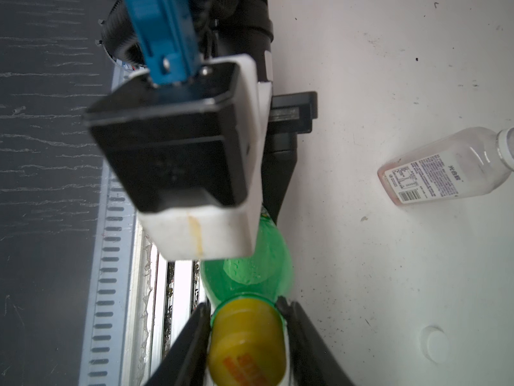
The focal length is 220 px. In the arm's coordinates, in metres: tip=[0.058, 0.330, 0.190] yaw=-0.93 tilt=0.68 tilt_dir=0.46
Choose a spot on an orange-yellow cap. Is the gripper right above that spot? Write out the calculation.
Orange-yellow cap: pixel (247, 361)
Going straight down, the gripper lands at: (250, 313)
Gap right in the image ≈ -0.004 m
Gap up in the image ≈ -0.007 m
Image right, in the arm's axes = (cos(yaw), sin(yaw)) = (cos(-0.93), sin(-0.93)) = (0.598, -0.802)
Image up, in the arm's axes = (-sin(yaw), cos(yaw)) = (0.802, 0.598)
Move = gap right × image right + gap up × image up = -0.004 × (0.598, -0.802) + (-0.007) × (0.802, 0.598) = (-0.008, -0.001) m
New position = tip + move = (0.058, 0.330) + (-0.008, -0.001) = (0.050, 0.329) m
Length of the move = √((-0.008)² + (-0.001)²) = 0.008 m
Lined up (within 0.02 m)? 0.008 < 0.02, so yes
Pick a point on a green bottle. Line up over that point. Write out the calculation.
Green bottle: pixel (239, 334)
Going straight down, the gripper lands at: (250, 313)
Gap right in the image ≈ -0.007 m
Gap up in the image ≈ 0.000 m
Image right, in the arm's axes = (cos(yaw), sin(yaw)) = (cos(-0.93), sin(-0.93)) = (0.598, -0.802)
Image up, in the arm's axes = (-sin(yaw), cos(yaw)) = (0.802, 0.598)
Move = gap right × image right + gap up × image up = -0.007 × (0.598, -0.802) + 0.000 × (0.802, 0.598) = (-0.004, 0.006) m
New position = tip + move = (0.058, 0.330) + (-0.004, 0.006) = (0.054, 0.336) m
Length of the move = √((-0.004)² + 0.006²) = 0.007 m
Lined up already (within 0.02 m)? 0.007 < 0.02, so yes
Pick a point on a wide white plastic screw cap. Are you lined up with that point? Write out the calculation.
Wide white plastic screw cap: pixel (434, 339)
Going straight down, the gripper lands at: (250, 313)
Gap right in the image ≈ 0.294 m
Gap up in the image ≈ -0.099 m
Image right, in the arm's axes = (cos(yaw), sin(yaw)) = (cos(-0.93), sin(-0.93)) = (0.598, -0.802)
Image up, in the arm's axes = (-sin(yaw), cos(yaw)) = (0.802, 0.598)
Move = gap right × image right + gap up × image up = 0.294 × (0.598, -0.802) + (-0.099) × (0.802, 0.598) = (0.096, -0.295) m
New position = tip + move = (0.058, 0.330) + (0.096, -0.295) = (0.154, 0.035) m
Length of the move = √(0.096² + (-0.295)²) = 0.310 m
Lined up (within 0.02 m)? 0.310 ≥ 0.02, so no
